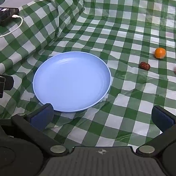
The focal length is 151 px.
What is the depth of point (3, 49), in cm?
31.7
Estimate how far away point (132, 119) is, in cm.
31.7
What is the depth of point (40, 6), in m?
0.432
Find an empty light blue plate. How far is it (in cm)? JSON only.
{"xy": [72, 81], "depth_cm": 38.5}
